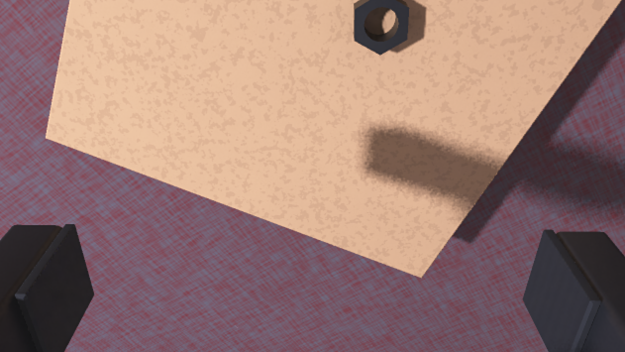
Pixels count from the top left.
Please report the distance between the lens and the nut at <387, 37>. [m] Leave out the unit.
0.186

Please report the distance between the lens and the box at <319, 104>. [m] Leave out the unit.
0.208

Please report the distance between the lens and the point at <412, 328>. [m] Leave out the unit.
0.340

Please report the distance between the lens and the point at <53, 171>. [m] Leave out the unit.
0.289

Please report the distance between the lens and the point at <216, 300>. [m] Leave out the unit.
0.334

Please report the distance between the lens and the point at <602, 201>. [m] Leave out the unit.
0.285

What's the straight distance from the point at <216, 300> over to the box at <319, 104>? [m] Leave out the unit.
0.182

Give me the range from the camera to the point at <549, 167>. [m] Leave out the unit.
0.275

